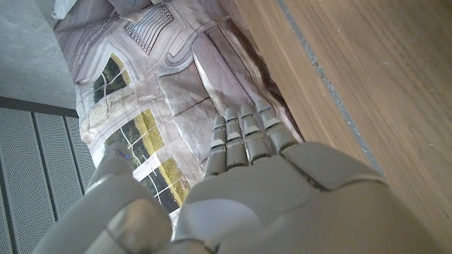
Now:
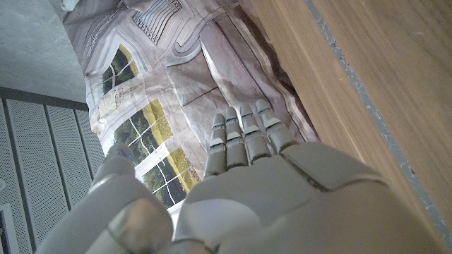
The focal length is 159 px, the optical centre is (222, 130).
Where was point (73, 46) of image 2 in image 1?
[64, 54]
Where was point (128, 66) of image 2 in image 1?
[120, 75]
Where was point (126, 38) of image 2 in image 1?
[118, 47]
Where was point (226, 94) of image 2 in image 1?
[217, 104]
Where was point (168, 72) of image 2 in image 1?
[160, 82]
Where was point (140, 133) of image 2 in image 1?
[131, 143]
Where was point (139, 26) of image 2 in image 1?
[131, 36]
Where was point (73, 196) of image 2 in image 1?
[61, 205]
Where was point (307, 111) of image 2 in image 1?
[296, 120]
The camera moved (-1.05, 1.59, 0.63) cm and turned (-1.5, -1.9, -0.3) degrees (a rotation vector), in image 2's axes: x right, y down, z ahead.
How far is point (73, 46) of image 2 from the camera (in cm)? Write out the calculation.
In image 1: (64, 54)
Lens distortion: small, but non-square pixels can throw off triangulation
Estimated depth: about 77.8 cm
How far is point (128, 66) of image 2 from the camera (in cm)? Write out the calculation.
In image 1: (120, 75)
Lens distortion: small, but non-square pixels can throw off triangulation
Estimated depth: about 70.5 cm
